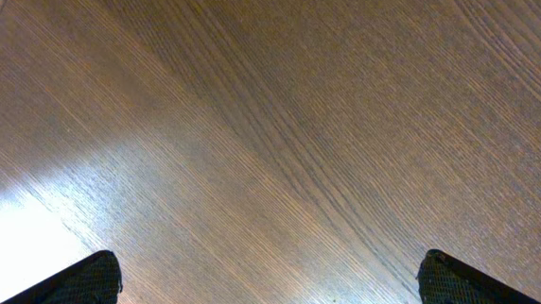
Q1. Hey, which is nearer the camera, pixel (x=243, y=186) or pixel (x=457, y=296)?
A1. Pixel (x=457, y=296).

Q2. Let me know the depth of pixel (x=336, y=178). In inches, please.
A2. Approximately 9.5 inches.

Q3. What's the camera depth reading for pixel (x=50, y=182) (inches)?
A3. Approximately 11.7 inches.

